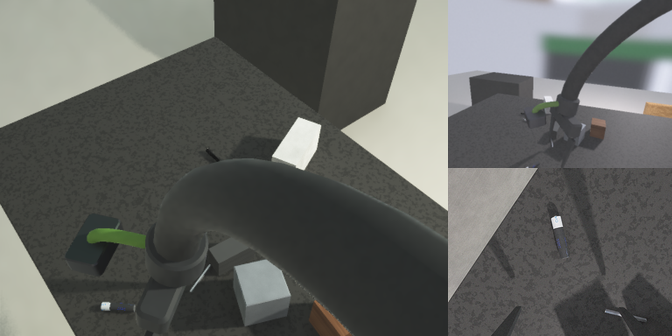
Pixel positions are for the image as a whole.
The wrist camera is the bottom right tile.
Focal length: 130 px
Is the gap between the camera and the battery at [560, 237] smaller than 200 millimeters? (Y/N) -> Y
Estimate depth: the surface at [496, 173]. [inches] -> Its depth is about 20.1 inches.
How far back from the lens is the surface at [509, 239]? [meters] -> 0.147 meters, roughly.
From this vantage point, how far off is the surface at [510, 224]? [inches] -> Approximately 5.7 inches.
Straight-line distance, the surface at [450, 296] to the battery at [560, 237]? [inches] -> 39.6 inches
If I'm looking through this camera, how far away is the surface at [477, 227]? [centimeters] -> That's 61.7 centimeters.
